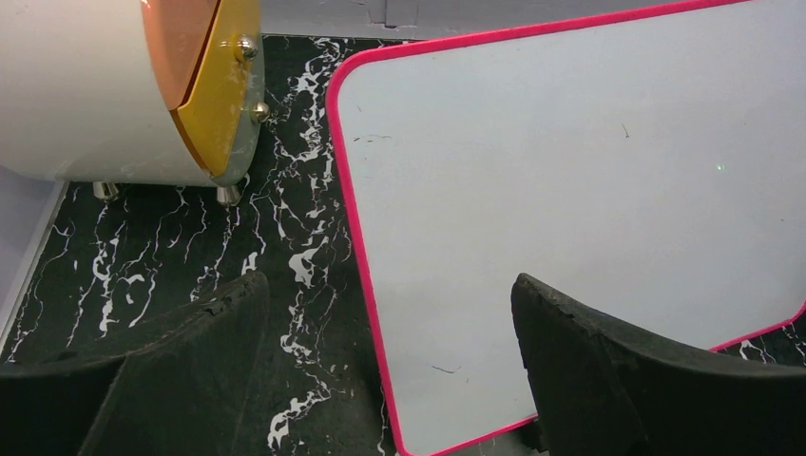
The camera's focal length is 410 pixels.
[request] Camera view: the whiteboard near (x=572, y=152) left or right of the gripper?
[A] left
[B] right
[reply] B
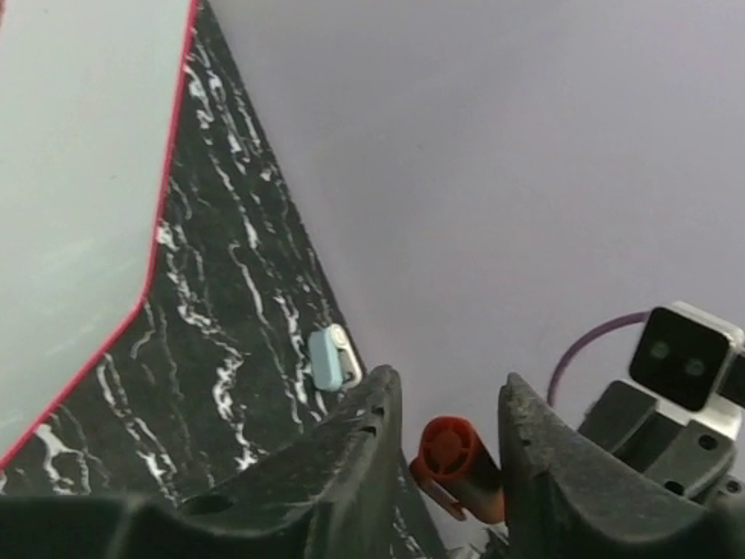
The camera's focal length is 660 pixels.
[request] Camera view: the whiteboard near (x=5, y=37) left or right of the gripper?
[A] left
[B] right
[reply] A
